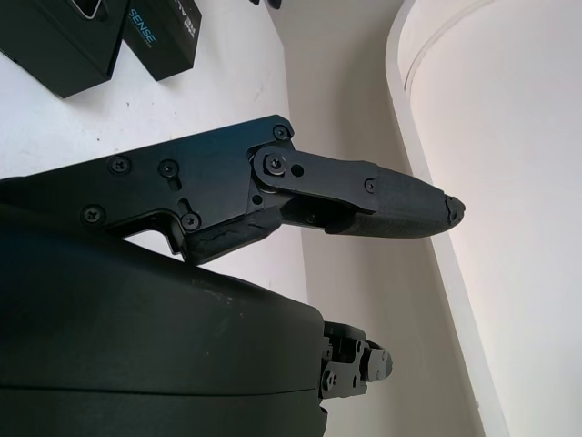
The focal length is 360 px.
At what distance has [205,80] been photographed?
0.457 m

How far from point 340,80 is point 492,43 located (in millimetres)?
357

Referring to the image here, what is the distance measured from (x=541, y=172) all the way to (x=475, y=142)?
0.138 meters

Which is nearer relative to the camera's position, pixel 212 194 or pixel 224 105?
pixel 212 194

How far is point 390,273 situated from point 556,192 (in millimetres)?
333

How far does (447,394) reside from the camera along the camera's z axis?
1.671 ft

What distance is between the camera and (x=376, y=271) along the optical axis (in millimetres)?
629

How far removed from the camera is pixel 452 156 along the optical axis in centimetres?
74.7

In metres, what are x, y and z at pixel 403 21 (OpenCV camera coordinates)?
(0.228, -0.430, 0.771)

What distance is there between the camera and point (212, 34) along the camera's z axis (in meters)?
0.521

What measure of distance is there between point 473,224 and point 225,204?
2.247 ft

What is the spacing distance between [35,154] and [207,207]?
17.9cm

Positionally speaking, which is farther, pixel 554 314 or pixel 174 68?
pixel 554 314

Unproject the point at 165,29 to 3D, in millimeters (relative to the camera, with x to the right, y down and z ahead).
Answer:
(-110, -157, 294)

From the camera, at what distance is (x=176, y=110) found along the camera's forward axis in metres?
0.366

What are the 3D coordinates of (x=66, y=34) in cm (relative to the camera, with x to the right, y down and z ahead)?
(-12.2, -9.8, 18.7)

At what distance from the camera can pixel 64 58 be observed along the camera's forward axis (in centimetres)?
19.8

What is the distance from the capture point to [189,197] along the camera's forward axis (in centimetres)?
7.7

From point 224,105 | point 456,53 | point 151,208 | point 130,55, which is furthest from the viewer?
point 456,53

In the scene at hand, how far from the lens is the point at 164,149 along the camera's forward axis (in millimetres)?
77

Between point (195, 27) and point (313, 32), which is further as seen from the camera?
point (313, 32)

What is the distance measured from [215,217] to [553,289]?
0.673 m

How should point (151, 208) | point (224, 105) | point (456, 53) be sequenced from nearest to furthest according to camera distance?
point (151, 208) < point (224, 105) < point (456, 53)
